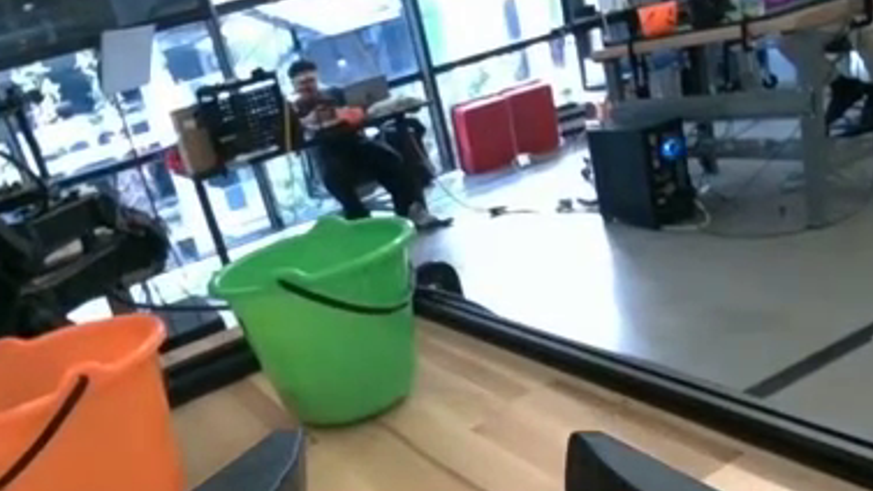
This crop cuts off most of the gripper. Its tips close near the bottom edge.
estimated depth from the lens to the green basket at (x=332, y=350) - 0.555 metres.
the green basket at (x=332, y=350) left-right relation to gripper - Left.
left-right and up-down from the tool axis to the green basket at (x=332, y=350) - 0.052 metres to the left, 0.141 metres down.
